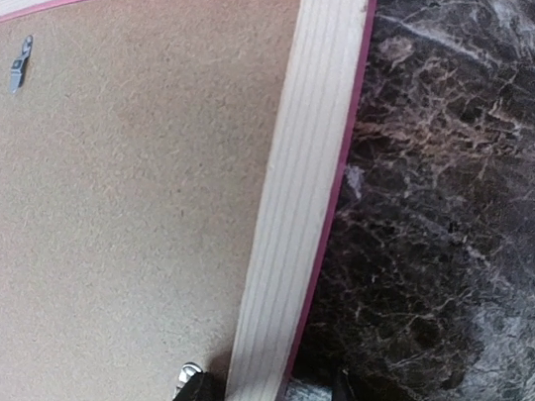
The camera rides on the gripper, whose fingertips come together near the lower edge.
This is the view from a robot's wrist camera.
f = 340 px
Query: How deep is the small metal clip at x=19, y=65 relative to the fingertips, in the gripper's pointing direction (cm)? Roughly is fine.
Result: That'd be 7 centimeters.
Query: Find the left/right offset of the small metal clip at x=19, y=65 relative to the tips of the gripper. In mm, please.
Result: About 116 millimeters to the left.
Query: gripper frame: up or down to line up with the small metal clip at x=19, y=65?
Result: It's up in the gripper's frame.
